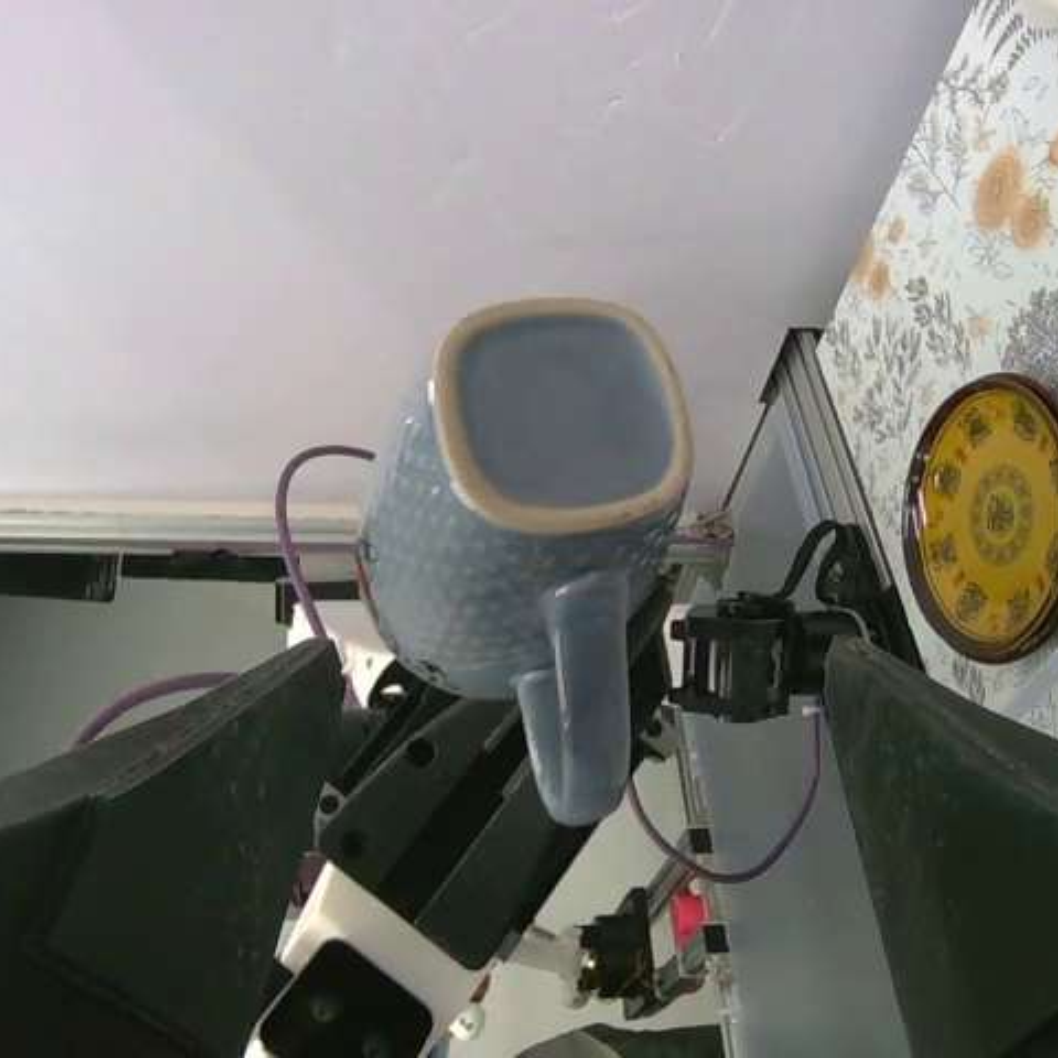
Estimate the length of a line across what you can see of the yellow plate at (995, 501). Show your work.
Physical size ≈ 15.4 cm
Edge pixels: (995, 375), (995, 662)
Apparent size = 662 − 375 = 287 px
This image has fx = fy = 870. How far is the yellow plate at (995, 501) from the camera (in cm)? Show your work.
Distance = focal length × physical size ÷ apparent size = 870 × 15.4 ÷ 287 = 46.7 cm
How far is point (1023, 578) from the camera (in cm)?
45.6
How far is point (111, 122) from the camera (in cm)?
58.4
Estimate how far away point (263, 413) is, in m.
0.819
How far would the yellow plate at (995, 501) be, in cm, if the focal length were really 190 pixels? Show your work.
Distance = focal length × physical size ÷ apparent size = 190 × 15.4 ÷ 287 = 10.2 cm
